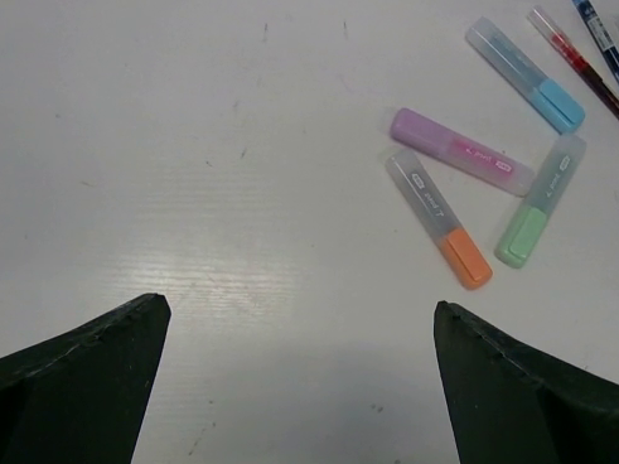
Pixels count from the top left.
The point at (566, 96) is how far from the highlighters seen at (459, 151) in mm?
It's about 102 mm.
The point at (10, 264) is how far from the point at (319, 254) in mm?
It's about 219 mm.
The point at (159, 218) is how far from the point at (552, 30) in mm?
It's about 352 mm.
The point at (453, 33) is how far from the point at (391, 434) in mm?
It's about 318 mm.
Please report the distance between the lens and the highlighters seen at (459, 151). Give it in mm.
Approximately 374 mm.
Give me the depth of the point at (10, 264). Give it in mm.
350 mm from the camera.
